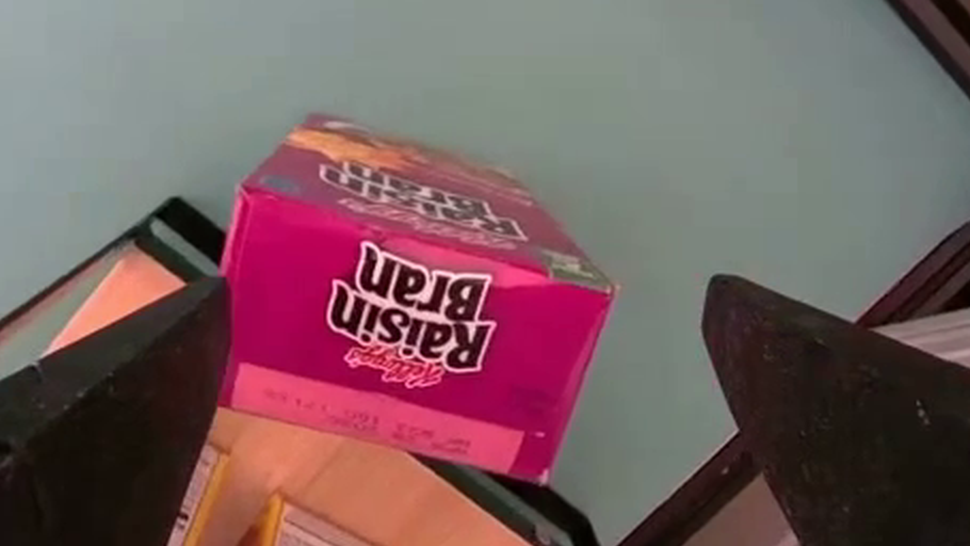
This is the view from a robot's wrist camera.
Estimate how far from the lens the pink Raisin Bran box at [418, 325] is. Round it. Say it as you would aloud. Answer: thirteen centimetres
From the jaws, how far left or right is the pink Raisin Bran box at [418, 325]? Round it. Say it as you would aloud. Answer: one centimetre left
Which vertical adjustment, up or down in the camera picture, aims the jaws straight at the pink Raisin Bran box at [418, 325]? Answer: down
